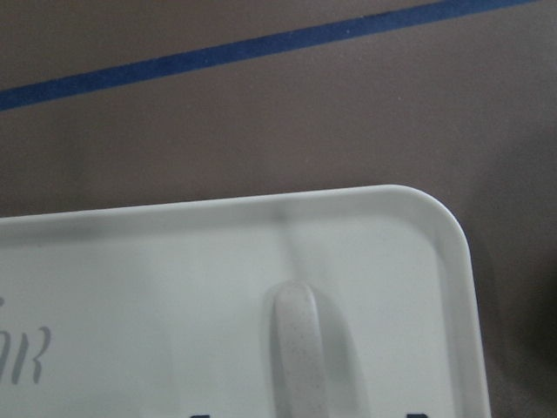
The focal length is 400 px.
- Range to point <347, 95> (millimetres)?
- 191 millimetres
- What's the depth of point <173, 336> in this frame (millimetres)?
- 175 millimetres
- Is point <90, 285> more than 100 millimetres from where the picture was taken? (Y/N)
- Y
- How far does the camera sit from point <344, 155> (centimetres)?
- 18.8 centimetres
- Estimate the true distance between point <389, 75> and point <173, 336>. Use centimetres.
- 15.5 centimetres
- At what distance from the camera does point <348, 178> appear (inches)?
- 7.4 inches
